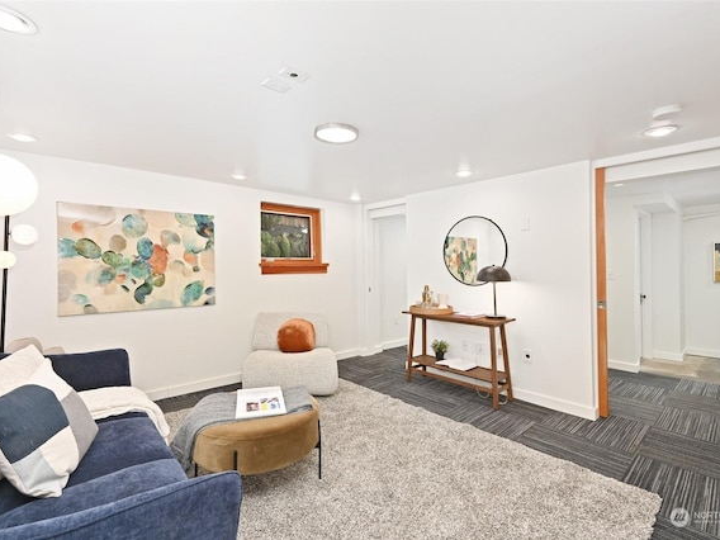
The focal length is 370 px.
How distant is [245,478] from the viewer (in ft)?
7.48

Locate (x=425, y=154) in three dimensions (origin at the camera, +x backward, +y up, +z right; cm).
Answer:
(-294, 93, 52)

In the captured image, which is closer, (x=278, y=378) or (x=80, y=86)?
(x=80, y=86)

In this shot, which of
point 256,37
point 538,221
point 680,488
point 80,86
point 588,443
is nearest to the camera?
point 256,37

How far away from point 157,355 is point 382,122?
307 centimetres

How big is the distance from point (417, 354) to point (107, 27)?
4.22 metres

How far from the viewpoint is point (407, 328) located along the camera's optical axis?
610 cm

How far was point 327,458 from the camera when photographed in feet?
8.10

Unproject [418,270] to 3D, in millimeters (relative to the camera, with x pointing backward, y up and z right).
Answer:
(-4561, -9, 734)

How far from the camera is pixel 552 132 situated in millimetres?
2484

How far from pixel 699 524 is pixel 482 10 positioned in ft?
8.52

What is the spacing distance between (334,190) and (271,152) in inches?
59.6

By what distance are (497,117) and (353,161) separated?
129cm

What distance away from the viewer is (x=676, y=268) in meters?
4.89

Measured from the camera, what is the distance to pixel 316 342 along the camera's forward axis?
4.08 meters

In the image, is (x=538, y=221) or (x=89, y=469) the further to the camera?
(x=538, y=221)

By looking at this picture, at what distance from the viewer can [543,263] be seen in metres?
3.44

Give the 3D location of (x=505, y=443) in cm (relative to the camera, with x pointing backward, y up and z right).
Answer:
(-267, -126, 106)

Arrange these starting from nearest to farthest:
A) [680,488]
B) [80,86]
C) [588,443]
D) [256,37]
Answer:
[256,37], [80,86], [680,488], [588,443]

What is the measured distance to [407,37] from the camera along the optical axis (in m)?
1.43

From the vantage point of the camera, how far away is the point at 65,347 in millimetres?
3120

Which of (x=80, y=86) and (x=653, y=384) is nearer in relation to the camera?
(x=80, y=86)

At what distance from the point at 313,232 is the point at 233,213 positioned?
119 cm
